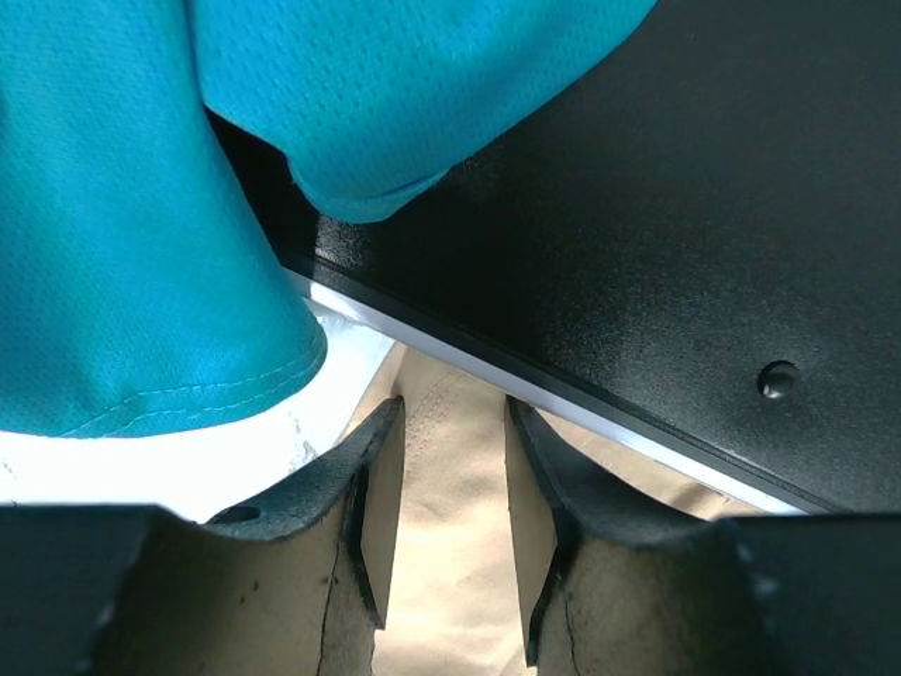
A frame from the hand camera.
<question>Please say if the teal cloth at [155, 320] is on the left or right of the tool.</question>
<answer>left</answer>
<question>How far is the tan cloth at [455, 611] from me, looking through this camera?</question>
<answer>189 mm</answer>
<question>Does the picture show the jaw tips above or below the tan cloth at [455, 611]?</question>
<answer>above</answer>
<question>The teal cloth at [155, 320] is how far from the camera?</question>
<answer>98 mm</answer>
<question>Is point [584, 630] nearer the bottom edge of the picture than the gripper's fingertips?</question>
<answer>yes</answer>
